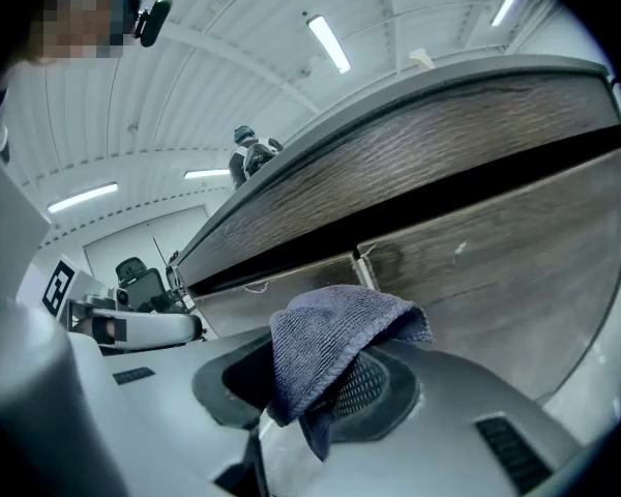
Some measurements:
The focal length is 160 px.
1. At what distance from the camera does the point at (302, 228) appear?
0.127 m
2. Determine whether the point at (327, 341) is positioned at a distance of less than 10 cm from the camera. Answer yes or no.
yes
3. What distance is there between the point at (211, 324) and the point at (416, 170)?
0.437 m
